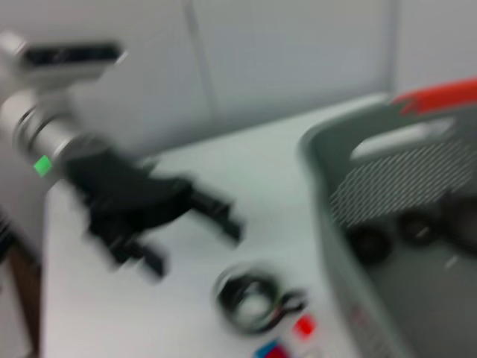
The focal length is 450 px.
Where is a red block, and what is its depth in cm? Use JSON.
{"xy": [302, 326], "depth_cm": 48.6}
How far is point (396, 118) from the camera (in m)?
0.460
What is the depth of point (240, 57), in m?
0.708
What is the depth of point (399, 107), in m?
0.453
